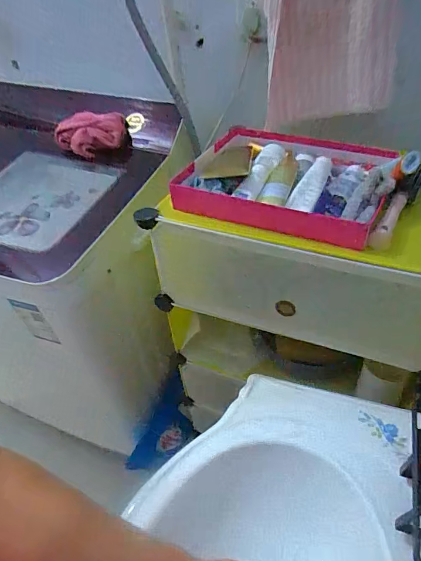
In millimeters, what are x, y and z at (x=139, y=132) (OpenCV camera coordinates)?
(-145, -302, 840)

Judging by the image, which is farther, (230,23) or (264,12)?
(230,23)

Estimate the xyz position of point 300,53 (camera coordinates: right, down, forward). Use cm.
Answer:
(19.6, -48.2, 86.6)

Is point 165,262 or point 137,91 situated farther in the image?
point 137,91

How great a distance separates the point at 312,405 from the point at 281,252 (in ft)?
0.78

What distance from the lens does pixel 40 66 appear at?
3.138ft

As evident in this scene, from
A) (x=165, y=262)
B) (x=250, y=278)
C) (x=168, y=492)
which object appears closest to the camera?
(x=168, y=492)

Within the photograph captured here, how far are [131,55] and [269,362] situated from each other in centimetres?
66.1

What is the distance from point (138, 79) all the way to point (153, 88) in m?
0.04

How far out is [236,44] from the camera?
797mm

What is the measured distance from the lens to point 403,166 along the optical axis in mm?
498

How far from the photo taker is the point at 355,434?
0.50 meters

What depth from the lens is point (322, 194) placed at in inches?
22.46

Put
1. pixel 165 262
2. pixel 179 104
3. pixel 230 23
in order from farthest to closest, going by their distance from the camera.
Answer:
1. pixel 179 104
2. pixel 230 23
3. pixel 165 262

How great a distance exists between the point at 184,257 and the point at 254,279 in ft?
0.39

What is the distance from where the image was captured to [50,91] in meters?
0.97

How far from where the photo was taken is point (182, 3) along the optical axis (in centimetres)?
81.4

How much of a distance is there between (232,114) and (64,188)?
48.1cm

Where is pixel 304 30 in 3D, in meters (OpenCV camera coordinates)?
(0.188, -0.487, 0.798)

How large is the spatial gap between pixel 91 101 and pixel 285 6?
0.46m

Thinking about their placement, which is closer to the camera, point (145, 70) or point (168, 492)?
point (168, 492)

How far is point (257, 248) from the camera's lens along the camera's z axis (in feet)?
1.71

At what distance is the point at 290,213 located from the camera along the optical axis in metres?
0.51
